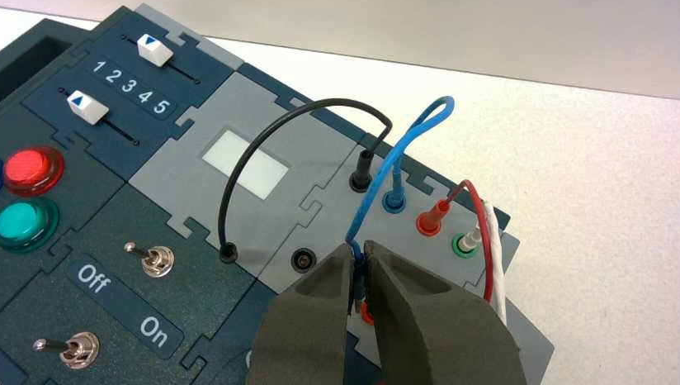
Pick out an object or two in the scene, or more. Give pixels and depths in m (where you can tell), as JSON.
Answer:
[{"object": "green socket", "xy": [465, 241], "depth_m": 0.185}, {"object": "blue socket", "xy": [394, 202], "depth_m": 0.197}, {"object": "red socket", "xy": [365, 312]}, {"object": "black wire", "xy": [259, 140]}, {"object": "blue wire", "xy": [393, 156]}, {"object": "red plug", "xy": [430, 221], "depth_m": 0.187}]

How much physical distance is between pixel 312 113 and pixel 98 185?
5.31 inches

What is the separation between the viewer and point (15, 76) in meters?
0.24

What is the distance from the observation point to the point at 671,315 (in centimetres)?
26.5

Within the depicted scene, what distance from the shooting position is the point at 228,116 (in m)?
0.22

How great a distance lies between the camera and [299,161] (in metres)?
0.21

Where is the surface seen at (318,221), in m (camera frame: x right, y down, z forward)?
(-0.012, 0.016, 0.200)

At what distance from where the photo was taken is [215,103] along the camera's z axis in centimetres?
22.7

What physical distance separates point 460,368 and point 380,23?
1.003ft

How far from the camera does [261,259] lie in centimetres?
19.1

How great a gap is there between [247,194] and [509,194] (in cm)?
22.1

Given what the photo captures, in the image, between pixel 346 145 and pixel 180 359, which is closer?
pixel 180 359

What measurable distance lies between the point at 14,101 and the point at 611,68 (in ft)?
1.54

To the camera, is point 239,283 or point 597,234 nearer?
point 239,283

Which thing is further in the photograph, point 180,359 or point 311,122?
point 311,122

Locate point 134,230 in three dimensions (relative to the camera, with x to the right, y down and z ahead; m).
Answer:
(-0.115, 0.021, 0.196)

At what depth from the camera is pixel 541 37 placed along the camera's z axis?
29.7 centimetres

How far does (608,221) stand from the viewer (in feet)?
0.96
